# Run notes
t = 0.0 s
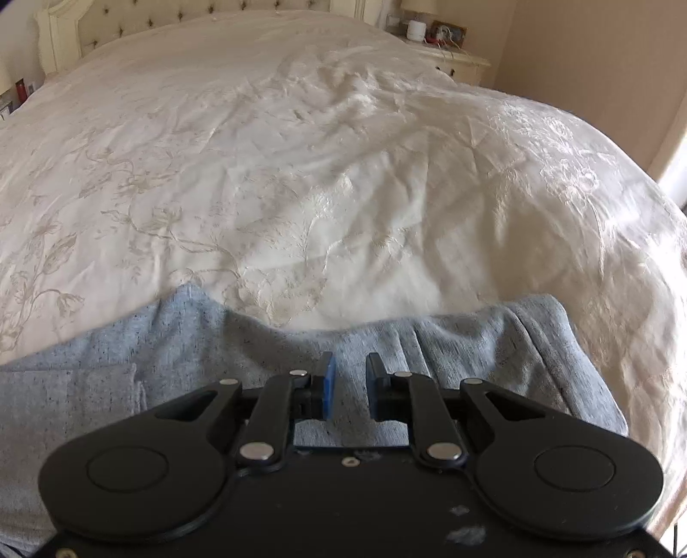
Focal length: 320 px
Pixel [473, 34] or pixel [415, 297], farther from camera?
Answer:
pixel [473, 34]
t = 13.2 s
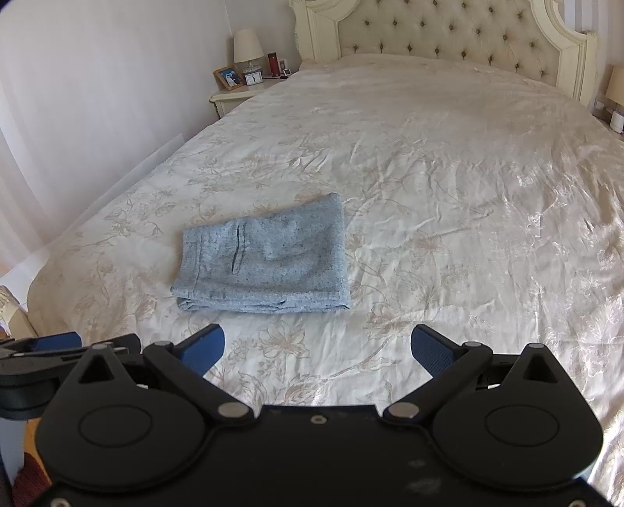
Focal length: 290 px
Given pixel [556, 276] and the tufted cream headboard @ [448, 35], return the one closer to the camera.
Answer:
pixel [556, 276]
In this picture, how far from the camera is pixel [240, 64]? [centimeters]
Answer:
173
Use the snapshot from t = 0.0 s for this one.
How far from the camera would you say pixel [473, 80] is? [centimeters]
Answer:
131
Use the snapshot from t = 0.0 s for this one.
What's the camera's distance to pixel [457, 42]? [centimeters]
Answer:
127
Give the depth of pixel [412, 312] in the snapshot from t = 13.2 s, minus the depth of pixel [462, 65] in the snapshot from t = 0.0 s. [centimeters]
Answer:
-80
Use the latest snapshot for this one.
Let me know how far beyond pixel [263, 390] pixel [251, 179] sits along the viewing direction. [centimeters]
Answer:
39
